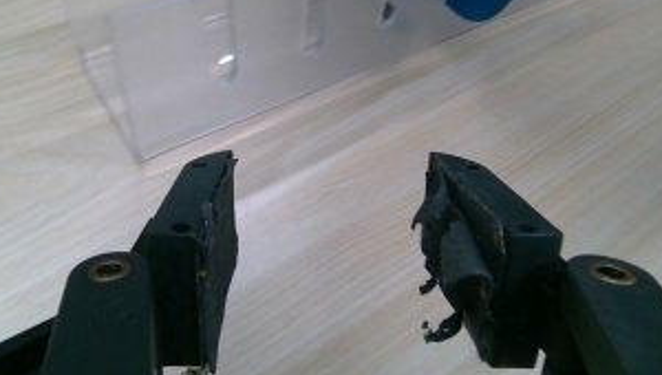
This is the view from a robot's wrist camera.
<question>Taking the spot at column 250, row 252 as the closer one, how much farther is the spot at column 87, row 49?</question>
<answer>The spot at column 87, row 49 is 3.3 centimetres farther back.</answer>
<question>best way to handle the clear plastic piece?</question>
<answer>Grip an edge gently, avoid scratching it.</answer>
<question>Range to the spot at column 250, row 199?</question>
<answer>Roughly 17.4 centimetres.</answer>
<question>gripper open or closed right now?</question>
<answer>The gripper is open.</answer>
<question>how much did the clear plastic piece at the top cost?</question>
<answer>Can't tell its price from the photo.</answer>
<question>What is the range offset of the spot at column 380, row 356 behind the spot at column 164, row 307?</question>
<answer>Looks like 7.8 centimetres.</answer>
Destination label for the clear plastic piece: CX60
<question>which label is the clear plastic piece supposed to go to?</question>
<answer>It should go to CX60.</answer>
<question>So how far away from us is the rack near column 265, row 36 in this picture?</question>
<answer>Looks like 16.1 centimetres.</answer>
